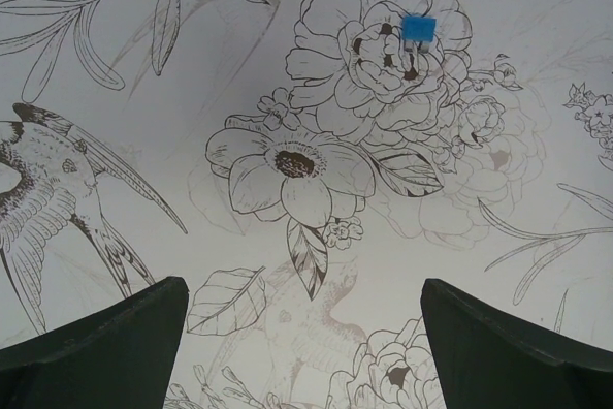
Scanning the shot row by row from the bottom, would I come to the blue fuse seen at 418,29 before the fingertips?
no

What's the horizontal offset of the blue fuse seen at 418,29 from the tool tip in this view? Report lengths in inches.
2.7 right

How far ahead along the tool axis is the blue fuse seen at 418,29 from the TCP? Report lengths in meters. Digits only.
0.157

